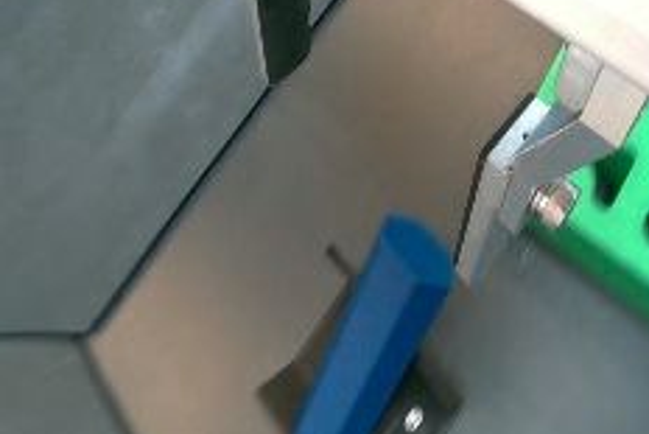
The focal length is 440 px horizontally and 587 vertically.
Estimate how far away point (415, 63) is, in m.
0.41
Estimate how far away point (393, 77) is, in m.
0.41
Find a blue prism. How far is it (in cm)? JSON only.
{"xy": [407, 278], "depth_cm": 23.7}
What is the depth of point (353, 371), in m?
0.27
